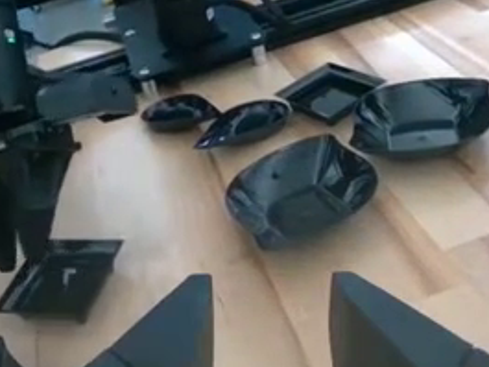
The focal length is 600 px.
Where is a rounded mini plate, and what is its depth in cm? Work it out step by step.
Position in the image: (253, 120)
Edge pixels: (197, 140), (290, 109)
Apparent size = √((290 − 197)² + (140 − 109)²) = 98 px
Actual size ≈ 7.6 cm
Depth = focal length × actual size ÷ apparent size = 600 × 7.6 ÷ 98 = 46.5 cm
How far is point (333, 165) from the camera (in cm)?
37.0
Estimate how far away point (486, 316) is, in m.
0.288
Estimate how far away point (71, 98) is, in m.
0.311
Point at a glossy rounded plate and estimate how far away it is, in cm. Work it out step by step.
Position in the image: (307, 185)
Edge pixels: (238, 221), (364, 158)
Apparent size = √((364 − 238)² + (221 − 158)²) = 141 px
Actual size ≈ 8.8 cm
Depth = focal length × actual size ÷ apparent size = 600 × 8.8 ÷ 141 = 37.4 cm
